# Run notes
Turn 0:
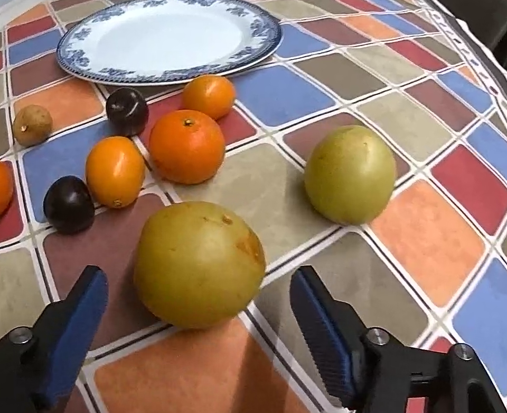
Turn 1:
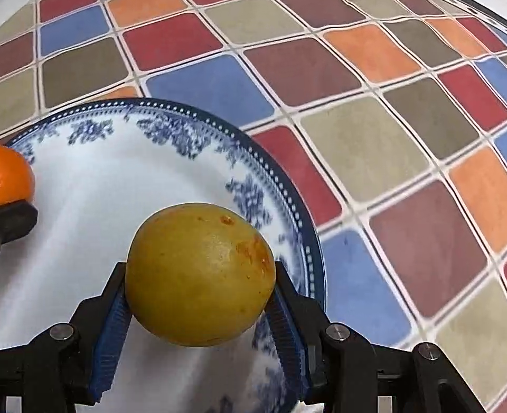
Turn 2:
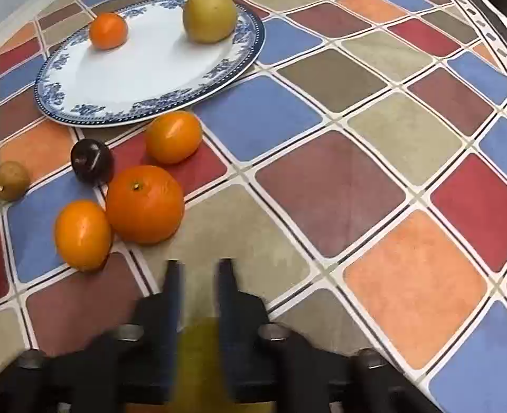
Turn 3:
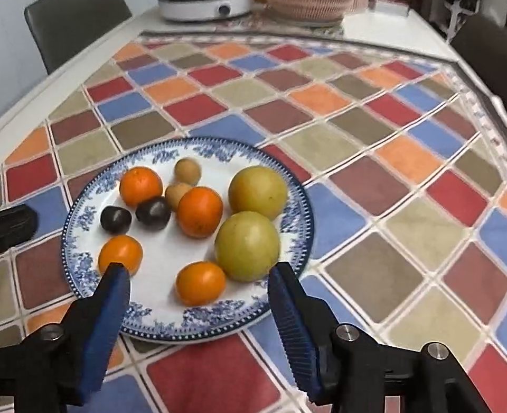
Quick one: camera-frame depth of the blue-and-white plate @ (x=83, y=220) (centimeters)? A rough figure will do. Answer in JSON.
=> {"result_cm": 27}
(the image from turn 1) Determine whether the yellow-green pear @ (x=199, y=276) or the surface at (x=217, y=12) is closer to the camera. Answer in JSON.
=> {"result": "yellow-green pear @ (x=199, y=276)"}
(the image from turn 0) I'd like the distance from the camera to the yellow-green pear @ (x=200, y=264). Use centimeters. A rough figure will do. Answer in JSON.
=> {"result_cm": 10}
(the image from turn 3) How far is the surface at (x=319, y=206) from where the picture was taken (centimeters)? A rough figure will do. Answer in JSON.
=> {"result_cm": 30}
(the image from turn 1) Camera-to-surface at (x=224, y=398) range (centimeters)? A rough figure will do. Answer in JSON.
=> {"result_cm": 12}
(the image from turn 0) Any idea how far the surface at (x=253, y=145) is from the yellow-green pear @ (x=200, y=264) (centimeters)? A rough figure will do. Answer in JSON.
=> {"result_cm": 11}
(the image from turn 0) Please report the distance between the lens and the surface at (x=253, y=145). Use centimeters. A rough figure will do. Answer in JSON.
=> {"result_cm": 20}
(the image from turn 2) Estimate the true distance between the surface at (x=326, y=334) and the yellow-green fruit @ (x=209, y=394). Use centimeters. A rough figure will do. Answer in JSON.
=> {"result_cm": 7}
